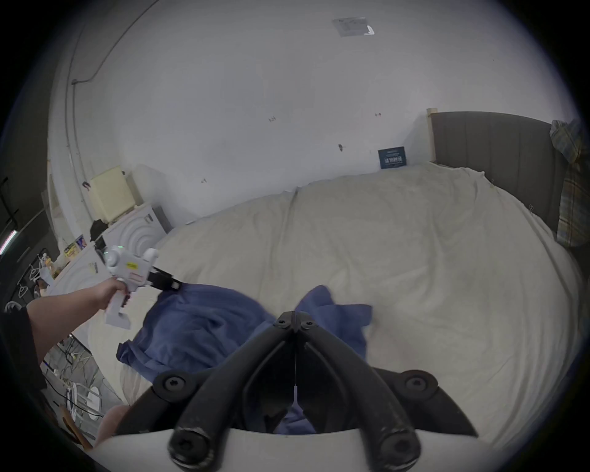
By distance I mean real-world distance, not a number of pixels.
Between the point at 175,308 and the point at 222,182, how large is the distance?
1005 millimetres

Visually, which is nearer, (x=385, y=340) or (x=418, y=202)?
(x=385, y=340)

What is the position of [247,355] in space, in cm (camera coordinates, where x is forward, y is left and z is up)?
(6.2, 2.0, -5.1)

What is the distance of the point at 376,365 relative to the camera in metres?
0.180

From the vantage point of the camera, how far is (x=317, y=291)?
0.985 ft

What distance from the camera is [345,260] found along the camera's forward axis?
0.374 m

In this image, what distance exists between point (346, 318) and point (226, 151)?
1176mm

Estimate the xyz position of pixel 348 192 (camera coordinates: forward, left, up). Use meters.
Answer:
(0.707, -0.227, 0.186)

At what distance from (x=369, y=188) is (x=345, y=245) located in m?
0.403

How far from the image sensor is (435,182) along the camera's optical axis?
52.9 cm

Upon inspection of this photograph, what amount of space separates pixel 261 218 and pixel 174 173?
102.2 centimetres

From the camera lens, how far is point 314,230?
0.526 m

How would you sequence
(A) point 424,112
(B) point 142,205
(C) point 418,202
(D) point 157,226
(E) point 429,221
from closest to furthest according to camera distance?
(E) point 429,221 → (C) point 418,202 → (A) point 424,112 → (B) point 142,205 → (D) point 157,226

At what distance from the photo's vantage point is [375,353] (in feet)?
0.644

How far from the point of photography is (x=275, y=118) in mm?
884

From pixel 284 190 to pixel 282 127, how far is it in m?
0.405

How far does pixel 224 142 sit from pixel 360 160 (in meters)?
0.882

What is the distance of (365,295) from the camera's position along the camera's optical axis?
0.283 metres

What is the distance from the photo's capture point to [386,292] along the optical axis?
0.891ft

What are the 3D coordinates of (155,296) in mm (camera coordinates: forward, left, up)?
(471, 498, -215)

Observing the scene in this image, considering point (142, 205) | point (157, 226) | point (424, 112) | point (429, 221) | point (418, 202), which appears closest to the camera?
point (429, 221)

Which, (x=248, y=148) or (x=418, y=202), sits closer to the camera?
(x=418, y=202)

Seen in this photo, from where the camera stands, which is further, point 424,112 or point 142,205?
point 142,205
